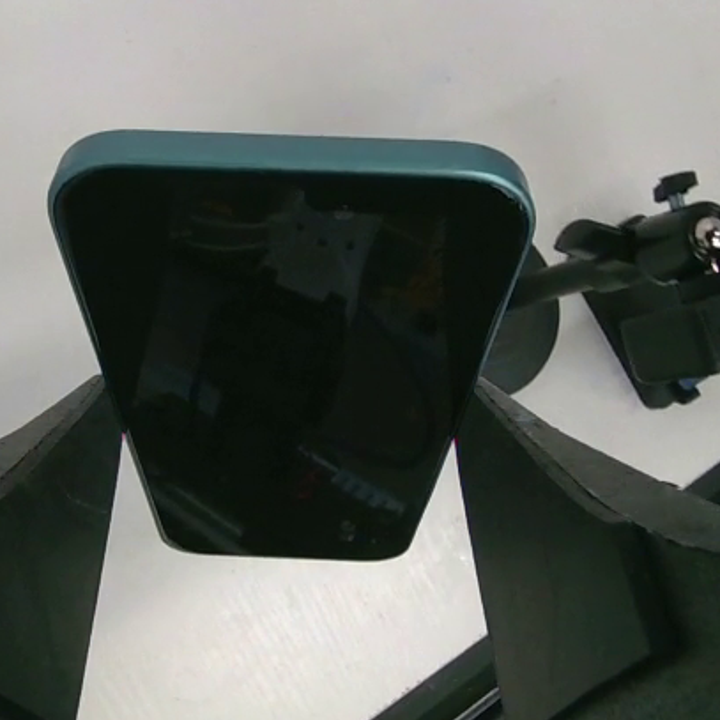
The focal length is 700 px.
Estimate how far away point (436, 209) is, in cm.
9.7
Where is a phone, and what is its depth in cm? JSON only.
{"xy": [292, 296], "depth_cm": 11.2}
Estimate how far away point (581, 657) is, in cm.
8.3
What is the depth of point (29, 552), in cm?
9.4
